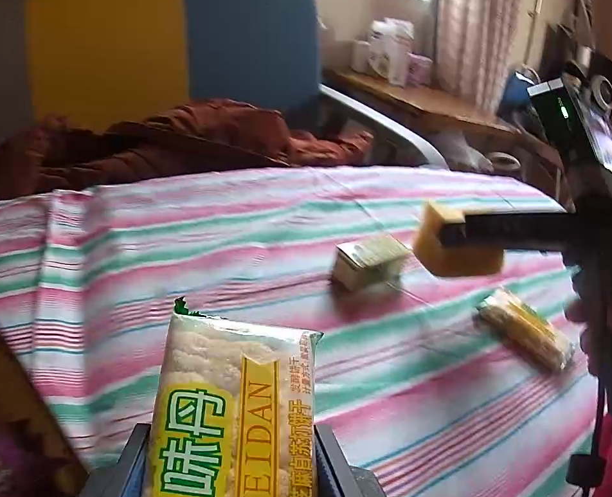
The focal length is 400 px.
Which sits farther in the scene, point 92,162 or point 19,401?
point 92,162

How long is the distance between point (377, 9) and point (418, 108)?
2.090 feet

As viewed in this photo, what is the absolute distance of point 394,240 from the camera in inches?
14.57

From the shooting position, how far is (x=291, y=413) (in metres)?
0.102

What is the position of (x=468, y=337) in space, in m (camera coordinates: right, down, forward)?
(0.144, 0.070, 0.319)

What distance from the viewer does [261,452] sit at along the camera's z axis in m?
0.091

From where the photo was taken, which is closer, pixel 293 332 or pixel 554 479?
pixel 293 332

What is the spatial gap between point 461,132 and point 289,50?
22.59 inches

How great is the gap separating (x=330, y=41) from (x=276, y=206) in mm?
1147

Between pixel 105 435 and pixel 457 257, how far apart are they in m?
0.283

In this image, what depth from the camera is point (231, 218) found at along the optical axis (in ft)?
1.312

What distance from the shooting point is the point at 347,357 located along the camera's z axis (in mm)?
274

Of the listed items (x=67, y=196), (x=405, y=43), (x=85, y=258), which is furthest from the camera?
(x=405, y=43)

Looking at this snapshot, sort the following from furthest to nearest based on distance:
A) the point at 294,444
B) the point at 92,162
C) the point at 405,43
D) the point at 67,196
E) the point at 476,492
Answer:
the point at 405,43 → the point at 92,162 → the point at 67,196 → the point at 476,492 → the point at 294,444

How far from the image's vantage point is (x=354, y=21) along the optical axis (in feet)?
4.327

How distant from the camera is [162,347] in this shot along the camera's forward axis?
24.5cm

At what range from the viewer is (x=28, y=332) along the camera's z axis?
232 mm

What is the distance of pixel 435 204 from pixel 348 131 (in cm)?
118.6

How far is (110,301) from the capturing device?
0.274 m

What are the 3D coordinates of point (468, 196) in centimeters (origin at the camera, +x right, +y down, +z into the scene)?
(26.1, -9.1, 59.5)

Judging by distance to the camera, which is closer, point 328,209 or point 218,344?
point 218,344

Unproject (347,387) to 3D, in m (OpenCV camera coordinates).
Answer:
(0.029, 0.090, 0.251)

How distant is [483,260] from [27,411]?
334 mm
